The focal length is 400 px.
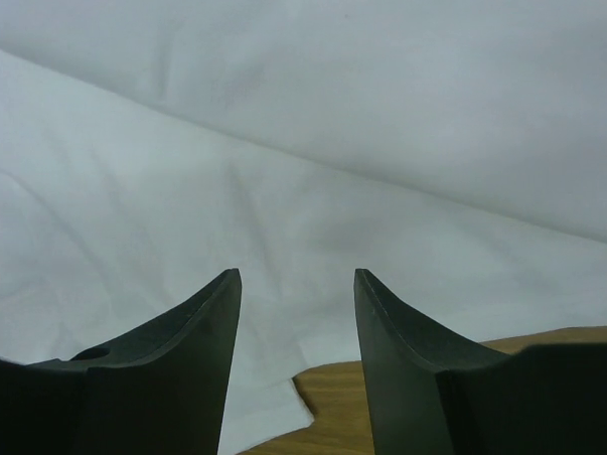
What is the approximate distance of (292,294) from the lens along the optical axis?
224 millimetres

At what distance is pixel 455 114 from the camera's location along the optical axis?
177mm

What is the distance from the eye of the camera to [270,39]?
0.186 m

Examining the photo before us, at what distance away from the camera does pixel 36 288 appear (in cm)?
26.3

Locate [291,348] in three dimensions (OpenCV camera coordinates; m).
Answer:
(-0.007, 0.072, 0.235)

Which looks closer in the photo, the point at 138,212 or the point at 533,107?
the point at 533,107

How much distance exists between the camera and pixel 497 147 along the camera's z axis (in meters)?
0.177

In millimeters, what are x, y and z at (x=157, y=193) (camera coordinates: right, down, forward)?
(-82, -19, 223)

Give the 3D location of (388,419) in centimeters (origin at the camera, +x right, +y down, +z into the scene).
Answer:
(1.9, 4.2, 8.6)

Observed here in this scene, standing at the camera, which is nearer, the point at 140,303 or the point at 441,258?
the point at 441,258

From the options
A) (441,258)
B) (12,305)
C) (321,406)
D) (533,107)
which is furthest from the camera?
(12,305)

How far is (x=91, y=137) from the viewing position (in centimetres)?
22.1

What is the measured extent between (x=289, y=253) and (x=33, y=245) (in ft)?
0.549

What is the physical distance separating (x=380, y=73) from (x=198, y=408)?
0.505 ft

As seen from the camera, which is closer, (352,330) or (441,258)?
(441,258)

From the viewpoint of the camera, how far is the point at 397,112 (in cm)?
18.3

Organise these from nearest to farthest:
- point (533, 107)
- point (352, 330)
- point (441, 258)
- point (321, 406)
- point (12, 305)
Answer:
point (533, 107) → point (441, 258) → point (352, 330) → point (321, 406) → point (12, 305)

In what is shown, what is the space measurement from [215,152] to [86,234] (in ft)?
0.332

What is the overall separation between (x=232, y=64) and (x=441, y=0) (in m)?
0.099

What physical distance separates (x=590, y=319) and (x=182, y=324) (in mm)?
197

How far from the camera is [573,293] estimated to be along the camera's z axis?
188mm

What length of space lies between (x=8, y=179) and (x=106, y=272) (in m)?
0.081

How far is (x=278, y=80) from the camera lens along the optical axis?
0.191 meters
